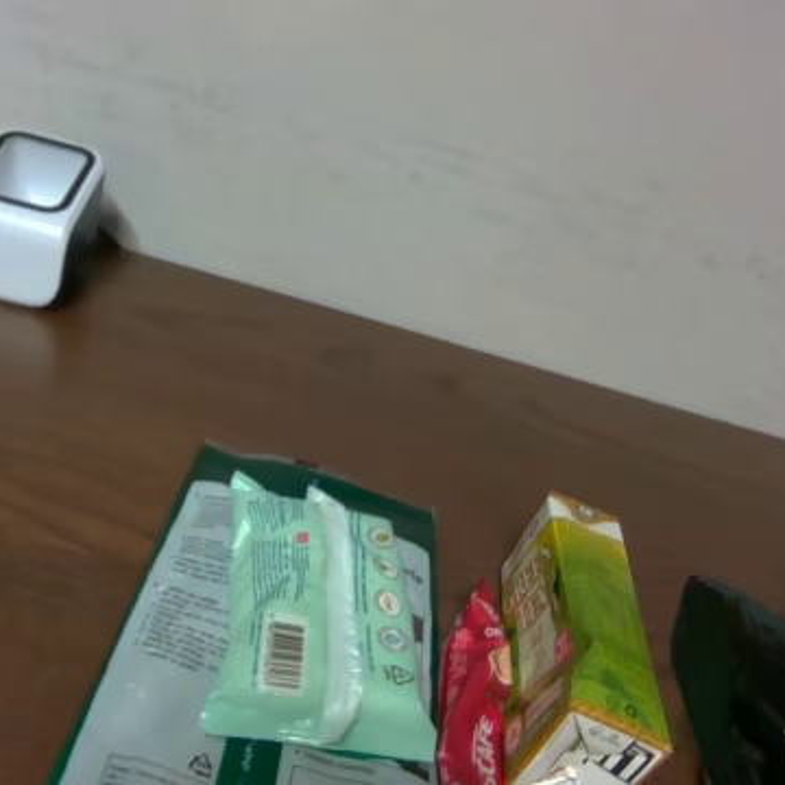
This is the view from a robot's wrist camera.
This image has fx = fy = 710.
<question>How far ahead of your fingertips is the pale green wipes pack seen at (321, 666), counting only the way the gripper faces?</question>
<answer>Roughly 12.2 centimeters.</answer>
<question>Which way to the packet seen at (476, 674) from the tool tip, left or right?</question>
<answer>It's right for the packet seen at (476, 674).</answer>
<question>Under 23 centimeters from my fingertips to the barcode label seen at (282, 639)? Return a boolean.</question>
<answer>true</answer>
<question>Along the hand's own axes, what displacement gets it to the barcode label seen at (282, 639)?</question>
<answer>Move 0.9 centimeters to the left, 12.2 centimeters down and 12.8 centimeters forward.</answer>
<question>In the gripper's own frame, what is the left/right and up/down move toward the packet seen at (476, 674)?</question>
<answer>The sideways and vertical offset from the gripper's axis to the packet seen at (476, 674) is 7.2 centimeters to the right and 16.1 centimeters down.</answer>
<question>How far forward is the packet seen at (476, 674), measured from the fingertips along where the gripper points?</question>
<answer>14.8 centimeters along the approach axis.</answer>
